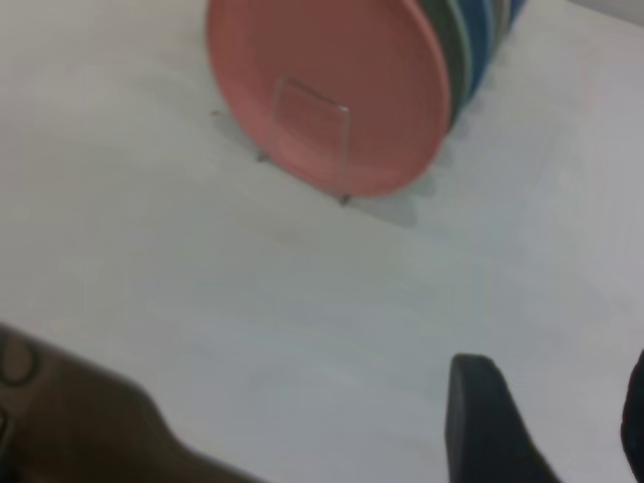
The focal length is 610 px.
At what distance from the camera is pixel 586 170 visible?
560mm

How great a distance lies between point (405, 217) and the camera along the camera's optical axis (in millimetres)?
514

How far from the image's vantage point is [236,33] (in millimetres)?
465

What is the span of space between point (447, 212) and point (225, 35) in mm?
229

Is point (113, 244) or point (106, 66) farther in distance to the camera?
point (106, 66)

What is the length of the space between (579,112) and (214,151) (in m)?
0.35

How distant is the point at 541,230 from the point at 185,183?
302mm

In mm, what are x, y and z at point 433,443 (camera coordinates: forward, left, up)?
(419, -79, -134)

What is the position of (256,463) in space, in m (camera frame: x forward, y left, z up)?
(0.402, 0.039, -0.142)

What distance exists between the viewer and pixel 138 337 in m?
0.44

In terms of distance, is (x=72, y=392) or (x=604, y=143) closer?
(x=72, y=392)

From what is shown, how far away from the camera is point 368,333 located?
0.46 meters

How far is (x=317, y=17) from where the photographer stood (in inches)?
16.85

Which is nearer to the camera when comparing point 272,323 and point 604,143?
point 272,323

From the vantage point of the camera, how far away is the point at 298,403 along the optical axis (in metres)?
0.42

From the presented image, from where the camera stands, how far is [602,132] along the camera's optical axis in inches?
23.12

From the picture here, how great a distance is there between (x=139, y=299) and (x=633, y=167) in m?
0.45

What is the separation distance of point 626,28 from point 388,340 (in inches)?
18.56

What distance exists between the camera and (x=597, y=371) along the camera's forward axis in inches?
18.04

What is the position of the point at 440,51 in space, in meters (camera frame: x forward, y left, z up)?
(0.384, -0.077, 0.122)

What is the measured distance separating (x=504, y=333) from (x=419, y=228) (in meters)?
0.11

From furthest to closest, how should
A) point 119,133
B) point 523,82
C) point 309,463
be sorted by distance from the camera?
point 523,82 → point 119,133 → point 309,463

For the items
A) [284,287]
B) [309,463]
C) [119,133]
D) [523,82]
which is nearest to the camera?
[309,463]
